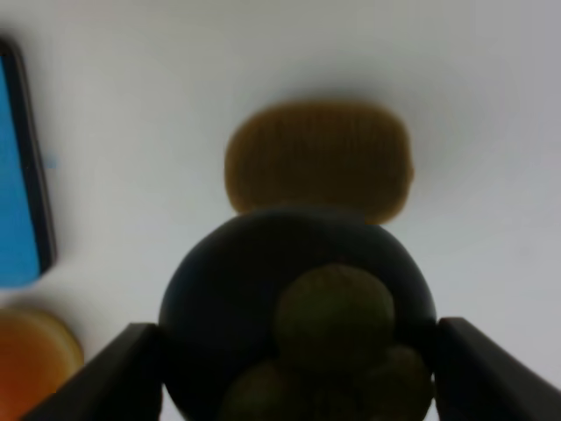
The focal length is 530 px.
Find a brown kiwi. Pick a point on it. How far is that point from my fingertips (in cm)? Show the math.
Where the fingertips would meet: at (299, 349), depth: about 12.0 cm
Brown kiwi: at (339, 153), depth: about 21.0 cm
Ahead = object depth - fingertip depth = 21.0 - 12.0 = 9.0 cm
Right of the fingertips: about 1.9 cm
Down from the fingertips: about -5.5 cm
Total distance = sqrt(ahead^2 + right^2 + down^2) = sqrt(9.0^2 + 1.9^2 + (-5.5)^2) = 10.7 cm
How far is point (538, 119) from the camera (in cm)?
23.7
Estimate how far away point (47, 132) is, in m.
0.253
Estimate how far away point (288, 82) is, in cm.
23.9
